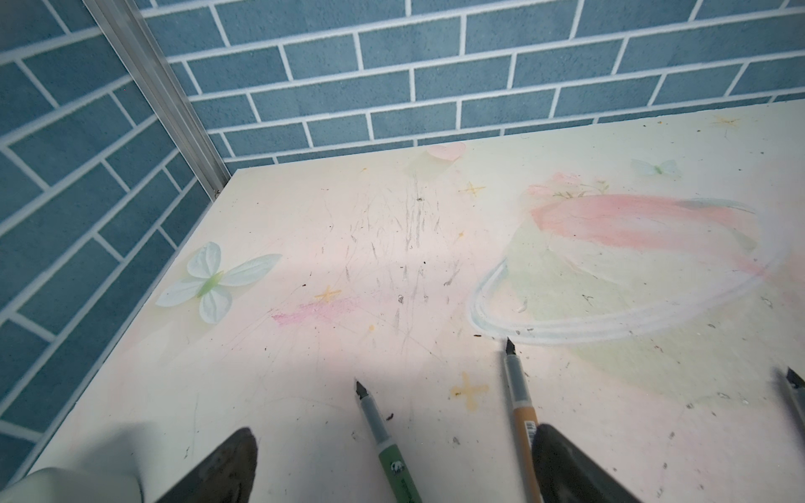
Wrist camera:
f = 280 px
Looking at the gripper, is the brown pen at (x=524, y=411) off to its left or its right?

right

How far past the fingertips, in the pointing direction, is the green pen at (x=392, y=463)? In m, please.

0.033

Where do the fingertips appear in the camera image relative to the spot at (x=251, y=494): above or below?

above

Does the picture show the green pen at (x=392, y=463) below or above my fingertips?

below

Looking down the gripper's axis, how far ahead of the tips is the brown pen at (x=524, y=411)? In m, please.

0.049

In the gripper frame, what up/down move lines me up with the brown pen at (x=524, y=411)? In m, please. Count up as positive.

-0.050

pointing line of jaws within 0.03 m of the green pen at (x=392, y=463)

no

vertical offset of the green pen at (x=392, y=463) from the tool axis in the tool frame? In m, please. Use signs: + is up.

-0.067

